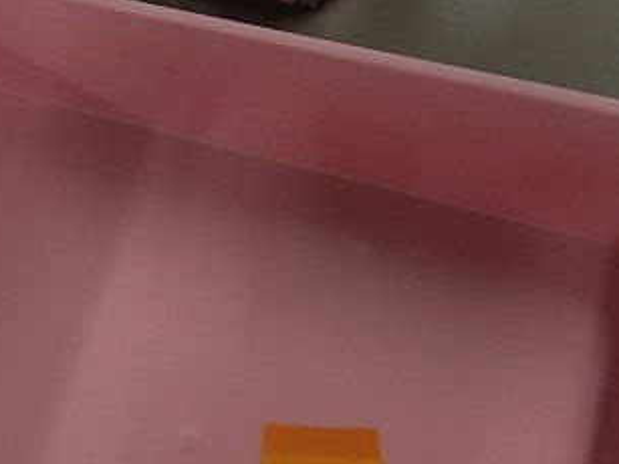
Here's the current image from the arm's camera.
[request] Please tell me the depth of the point at 210,271 as seen from the camera. Use inches. Just the number.
[reply] 14.0
[request] If you measured straight from the point at 35,376 to the point at 573,150 with a ruler, what would you get in inches? Just the number.
[reply] 8.3
[request] the point at 573,150 or the point at 341,216 nearer to camera
[reply] point at 573,150
[request] Camera distance of the point at 65,57 in inches? Just the number.
[reply] 13.0
[request] i need the depth for the point at 83,412
Use inches. Just the number.
[reply] 13.7
[request] Range to the point at 220,128 in inches? Just the number.
[reply] 13.8
